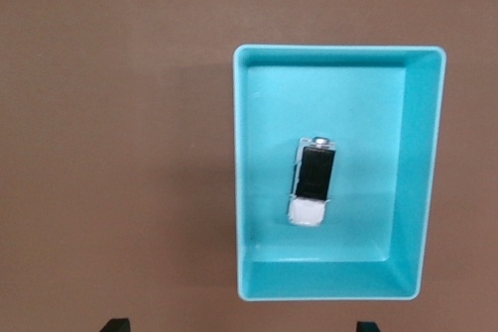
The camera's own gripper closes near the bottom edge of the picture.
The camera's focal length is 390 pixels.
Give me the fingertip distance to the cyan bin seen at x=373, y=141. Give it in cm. approximately 44.2 centimeters
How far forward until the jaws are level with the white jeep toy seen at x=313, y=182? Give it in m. approximately 0.361 meters
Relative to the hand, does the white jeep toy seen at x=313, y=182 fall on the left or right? right
